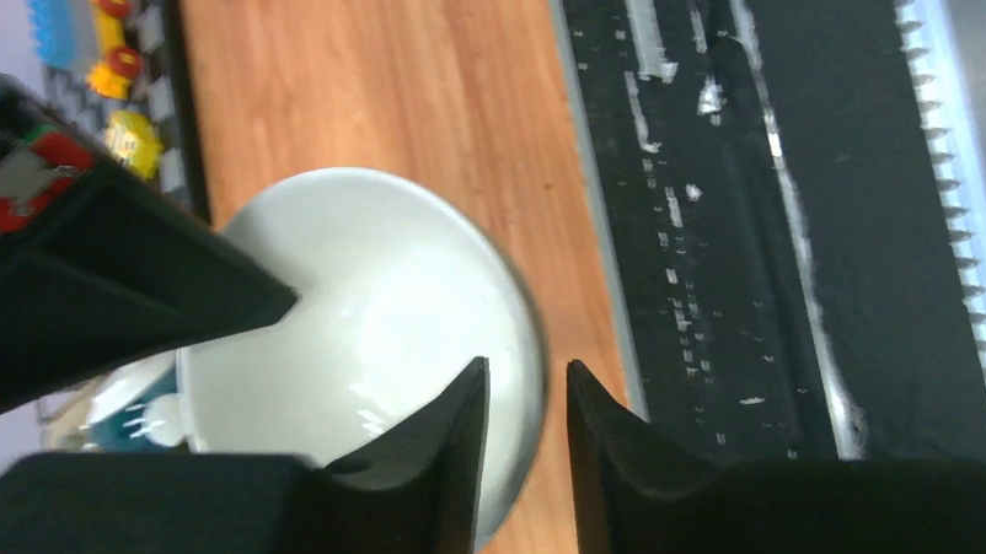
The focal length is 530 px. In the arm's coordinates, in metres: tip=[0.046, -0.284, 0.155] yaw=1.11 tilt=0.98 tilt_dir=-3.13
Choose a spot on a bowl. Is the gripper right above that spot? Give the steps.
Bowl: at (366, 308)
Spot straight below the gripper: (690, 328)
Gap right in the picture ≈ -0.073 m
Gap up in the picture ≈ 0.012 m
Picture right, in the arm's axes = (cos(yaw), sin(yaw)) = (cos(1.11), sin(1.11)) = (0.445, 0.896)
Picture up, in the arm's axes = (-sin(yaw), cos(yaw)) = (-0.896, 0.445)
Move = gap right × picture right + gap up × picture up = -0.073 × (0.445, 0.896) + 0.012 × (-0.896, 0.445) = (-0.043, -0.060) m
Goal = tip + move = (0.046, -0.284) + (-0.043, -0.060) = (0.003, -0.344) m
Length of the move = √((-0.043)² + (-0.060)²) = 0.074 m
Lined up (within 0.02 m)? 0.074 ≥ 0.02, so no
